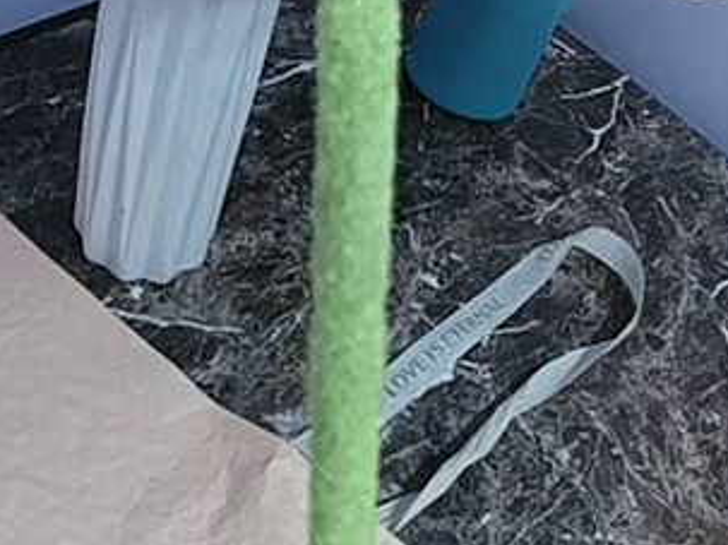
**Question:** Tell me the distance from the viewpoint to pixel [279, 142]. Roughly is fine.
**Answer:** around 22 in

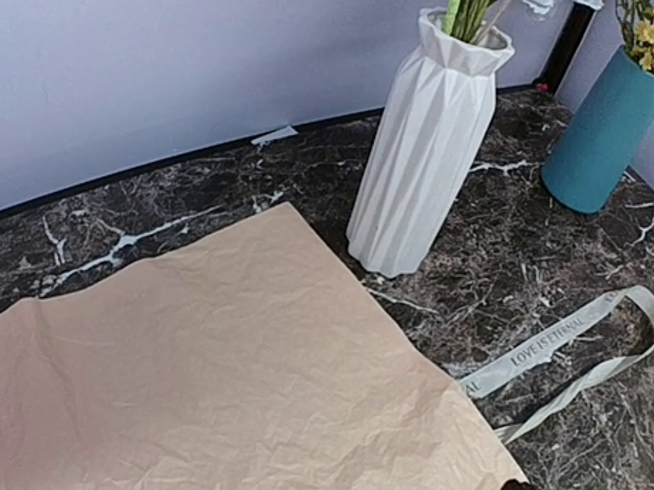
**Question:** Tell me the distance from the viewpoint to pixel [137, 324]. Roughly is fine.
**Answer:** around 15 in

